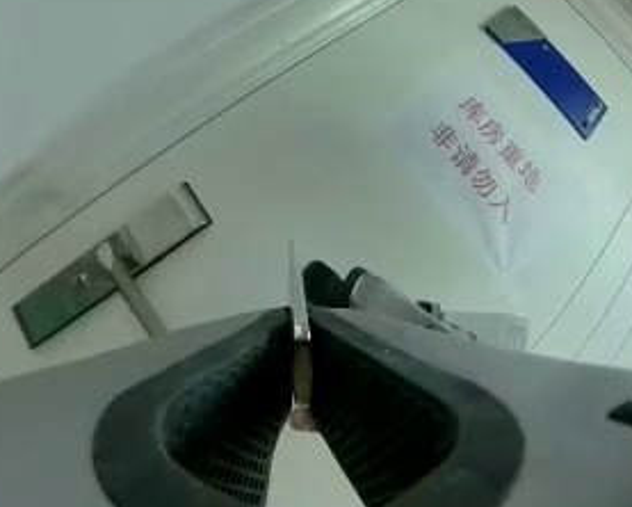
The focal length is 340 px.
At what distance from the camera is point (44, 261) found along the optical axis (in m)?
0.43

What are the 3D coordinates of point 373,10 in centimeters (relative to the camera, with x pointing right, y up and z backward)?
(10.7, 40.7, -48.6)

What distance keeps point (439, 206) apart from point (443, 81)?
21.0cm

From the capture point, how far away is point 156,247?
0.45 m

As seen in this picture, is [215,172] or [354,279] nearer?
[354,279]

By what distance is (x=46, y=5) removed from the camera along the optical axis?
43.0cm

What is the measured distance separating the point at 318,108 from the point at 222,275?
27.5cm

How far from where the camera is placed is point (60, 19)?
1.423 feet

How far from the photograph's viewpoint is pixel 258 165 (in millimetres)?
468

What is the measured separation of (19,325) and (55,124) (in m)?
0.31

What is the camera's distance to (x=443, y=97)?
0.49m

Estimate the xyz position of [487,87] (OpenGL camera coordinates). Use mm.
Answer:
(295, 260, -502)

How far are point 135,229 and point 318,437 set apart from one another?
37.1cm

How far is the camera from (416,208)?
485mm

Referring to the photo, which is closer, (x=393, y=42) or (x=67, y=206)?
(x=67, y=206)

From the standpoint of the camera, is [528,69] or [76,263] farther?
[528,69]

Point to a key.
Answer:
(297, 352)

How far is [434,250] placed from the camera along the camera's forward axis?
1.596 feet
